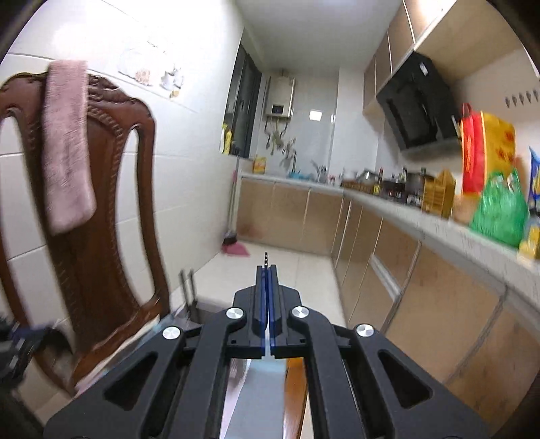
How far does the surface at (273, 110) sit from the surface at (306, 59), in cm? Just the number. 83.4
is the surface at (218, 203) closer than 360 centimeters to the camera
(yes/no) yes
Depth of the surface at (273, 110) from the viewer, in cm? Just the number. 244.3
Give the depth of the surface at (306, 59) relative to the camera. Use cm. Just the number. 196.7
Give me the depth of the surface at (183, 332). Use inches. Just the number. 2.5
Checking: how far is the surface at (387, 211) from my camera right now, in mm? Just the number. 863
